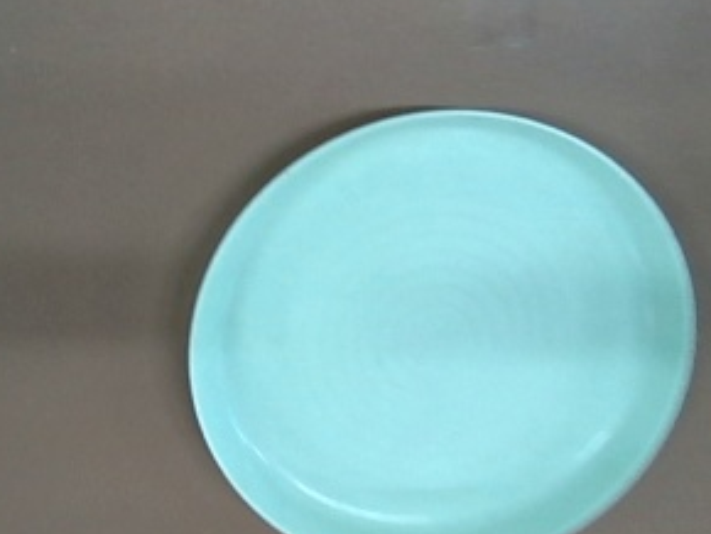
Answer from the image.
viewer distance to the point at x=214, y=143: 34 cm
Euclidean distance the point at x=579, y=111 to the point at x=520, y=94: 2 cm
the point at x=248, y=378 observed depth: 36 cm
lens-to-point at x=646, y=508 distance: 41 cm
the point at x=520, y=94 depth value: 34 cm
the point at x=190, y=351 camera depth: 35 cm
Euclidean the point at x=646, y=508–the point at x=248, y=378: 18 cm
